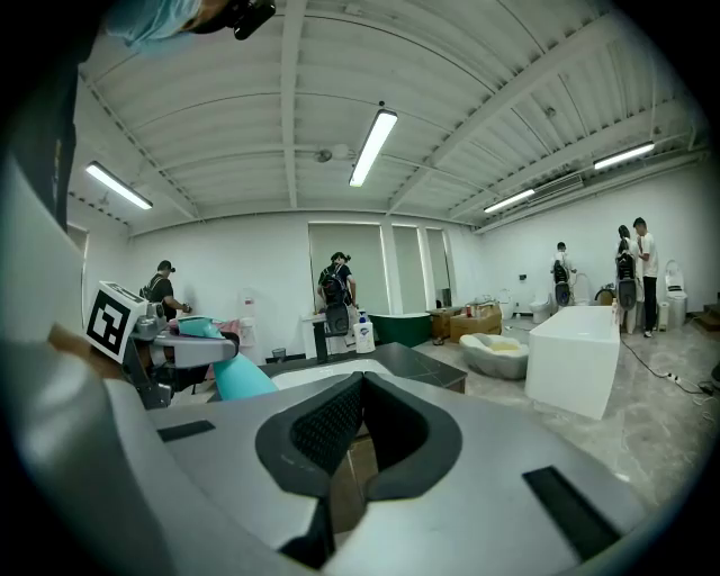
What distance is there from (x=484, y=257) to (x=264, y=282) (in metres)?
5.644

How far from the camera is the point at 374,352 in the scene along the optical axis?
799mm

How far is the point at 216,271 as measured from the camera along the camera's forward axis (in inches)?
96.21

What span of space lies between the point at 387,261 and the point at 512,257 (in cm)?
337.4

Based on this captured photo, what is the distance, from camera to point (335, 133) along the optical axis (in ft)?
5.135

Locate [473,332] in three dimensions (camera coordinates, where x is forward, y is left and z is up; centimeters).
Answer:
(240.6, -176.4, -71.2)

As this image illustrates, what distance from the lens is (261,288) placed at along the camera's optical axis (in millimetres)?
2723

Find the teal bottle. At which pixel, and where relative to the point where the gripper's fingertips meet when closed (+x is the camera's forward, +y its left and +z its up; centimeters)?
(242, 381), offset (6.7, 14.6, -6.6)

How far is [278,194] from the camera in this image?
254.3cm

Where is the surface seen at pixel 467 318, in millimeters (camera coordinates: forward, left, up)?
(2527, -1722, -509)

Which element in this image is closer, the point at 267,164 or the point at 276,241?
the point at 267,164

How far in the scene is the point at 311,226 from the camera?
315.0 cm

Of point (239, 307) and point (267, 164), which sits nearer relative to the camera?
point (267, 164)

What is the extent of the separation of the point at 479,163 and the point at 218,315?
508.6 centimetres

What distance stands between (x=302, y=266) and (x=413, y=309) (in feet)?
8.459

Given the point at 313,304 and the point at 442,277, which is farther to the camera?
the point at 442,277

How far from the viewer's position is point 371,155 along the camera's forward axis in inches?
64.10

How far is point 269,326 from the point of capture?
107.15 inches
